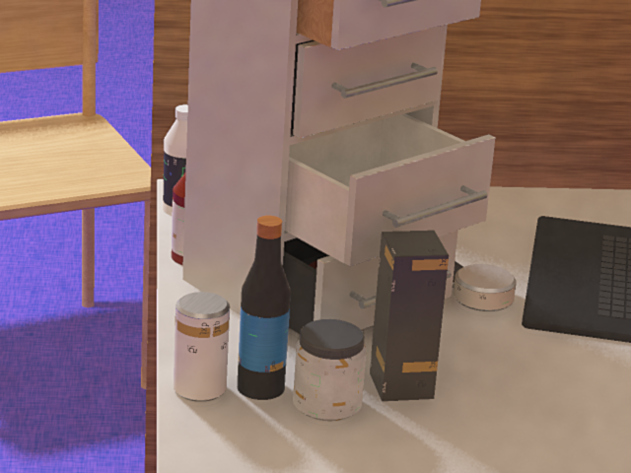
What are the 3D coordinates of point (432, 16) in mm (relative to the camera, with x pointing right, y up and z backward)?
(146, 275, -2185)

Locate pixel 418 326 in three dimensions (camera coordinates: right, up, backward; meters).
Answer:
(0.126, -0.110, -2.136)

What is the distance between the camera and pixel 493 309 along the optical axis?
2.405 metres

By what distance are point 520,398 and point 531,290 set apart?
0.284 meters

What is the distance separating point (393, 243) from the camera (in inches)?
83.39

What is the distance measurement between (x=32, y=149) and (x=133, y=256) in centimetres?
67.3

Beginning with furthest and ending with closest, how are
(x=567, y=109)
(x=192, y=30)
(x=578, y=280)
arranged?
(x=567, y=109) → (x=578, y=280) → (x=192, y=30)

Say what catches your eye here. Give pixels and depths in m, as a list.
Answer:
- bottle (264, 317): 2.110 m
- can (484, 287): 2.398 m

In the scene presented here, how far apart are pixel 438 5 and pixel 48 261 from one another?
2110mm

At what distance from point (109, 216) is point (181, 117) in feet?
5.965

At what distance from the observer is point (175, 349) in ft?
7.002

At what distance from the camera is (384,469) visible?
2.035 m

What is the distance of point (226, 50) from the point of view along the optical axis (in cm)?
223.6

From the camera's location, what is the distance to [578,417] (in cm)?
216.8

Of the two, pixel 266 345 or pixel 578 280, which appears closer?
pixel 266 345

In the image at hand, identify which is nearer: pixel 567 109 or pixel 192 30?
pixel 192 30

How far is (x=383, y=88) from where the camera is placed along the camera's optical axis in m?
2.210

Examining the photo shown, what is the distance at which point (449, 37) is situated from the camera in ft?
9.297
